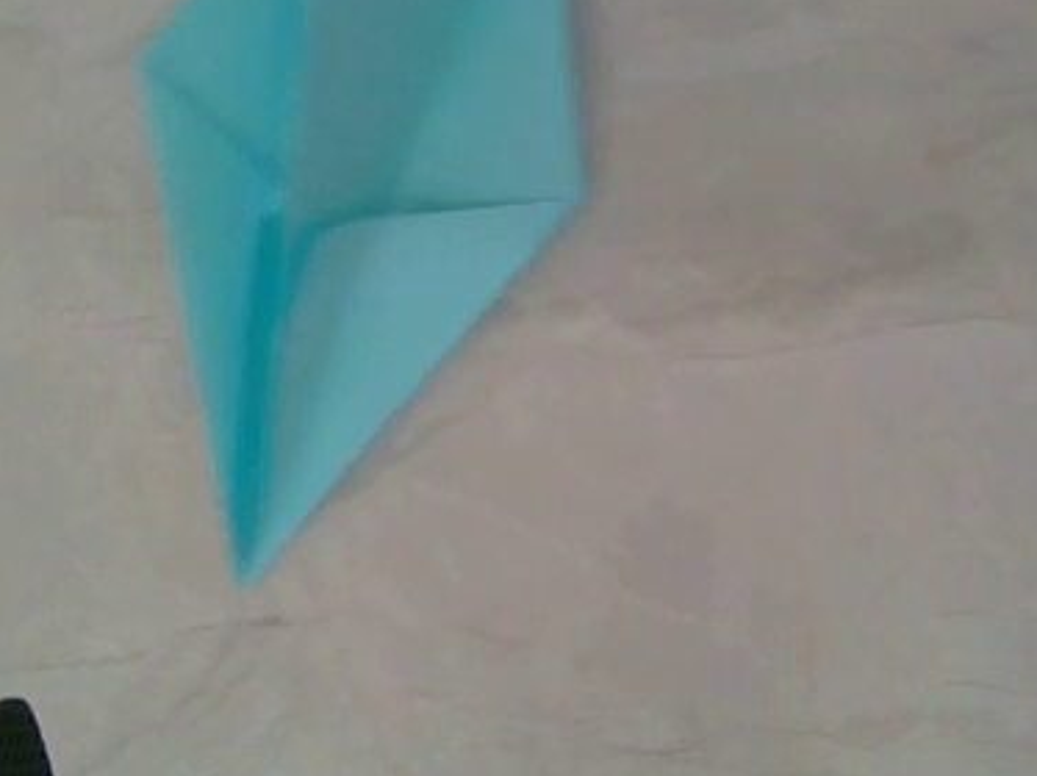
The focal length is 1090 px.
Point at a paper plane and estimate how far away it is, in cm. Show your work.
Location: (364, 225)
Edge pixels: (153, 41), (495, 301)
Span in the image = sqrt((495 - 153)^2 + (301 - 41)^2) = 430 px
Actual span ≈ 11.6 cm
Depth = focal length * actual span / span in the image = 1090 * 11.6 / 430 = 29.4 cm
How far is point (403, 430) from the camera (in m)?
0.281
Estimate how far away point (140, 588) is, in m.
0.279
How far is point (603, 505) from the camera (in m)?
0.273
